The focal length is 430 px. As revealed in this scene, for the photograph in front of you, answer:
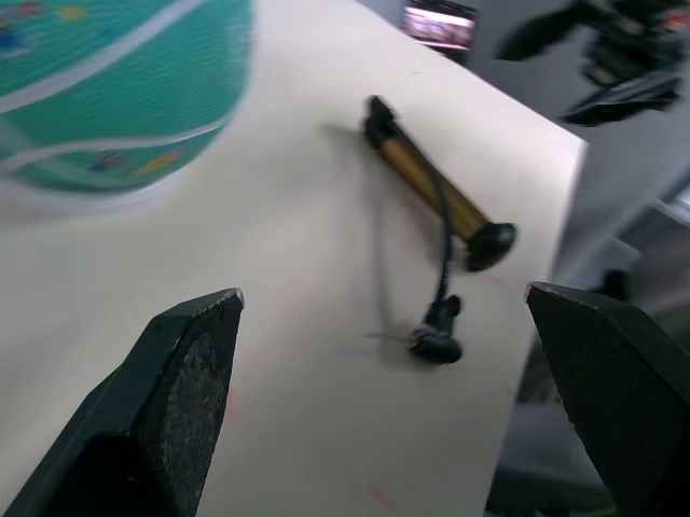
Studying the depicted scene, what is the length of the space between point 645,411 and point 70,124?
188 mm

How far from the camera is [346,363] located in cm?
22.0

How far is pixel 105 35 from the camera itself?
14.4cm

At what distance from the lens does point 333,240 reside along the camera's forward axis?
0.932 ft

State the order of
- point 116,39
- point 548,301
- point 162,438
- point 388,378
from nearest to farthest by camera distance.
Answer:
point 162,438 → point 548,301 → point 116,39 → point 388,378

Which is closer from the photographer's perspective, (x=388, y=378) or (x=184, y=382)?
(x=184, y=382)

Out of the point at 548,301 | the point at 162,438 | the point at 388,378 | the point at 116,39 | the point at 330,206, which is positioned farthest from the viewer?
the point at 330,206

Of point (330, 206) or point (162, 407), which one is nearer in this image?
point (162, 407)

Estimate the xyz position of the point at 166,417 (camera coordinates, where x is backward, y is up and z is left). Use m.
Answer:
(-0.061, -0.023, 0.026)

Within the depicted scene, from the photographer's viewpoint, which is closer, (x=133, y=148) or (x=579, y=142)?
(x=133, y=148)

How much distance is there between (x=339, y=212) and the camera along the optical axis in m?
0.31

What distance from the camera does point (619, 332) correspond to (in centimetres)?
7.0

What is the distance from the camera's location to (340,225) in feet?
0.98

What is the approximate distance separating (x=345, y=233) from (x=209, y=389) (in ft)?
0.72

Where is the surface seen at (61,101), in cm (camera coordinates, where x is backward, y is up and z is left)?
(-14.9, 5.5, 10.0)

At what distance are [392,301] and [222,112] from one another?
144 millimetres

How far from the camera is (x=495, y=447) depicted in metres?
0.22

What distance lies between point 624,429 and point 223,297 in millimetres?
76

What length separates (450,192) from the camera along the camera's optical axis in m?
0.34

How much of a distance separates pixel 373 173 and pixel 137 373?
31.7 centimetres

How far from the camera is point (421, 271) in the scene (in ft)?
0.96

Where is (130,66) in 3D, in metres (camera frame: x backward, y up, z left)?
(-0.154, 0.069, 0.078)
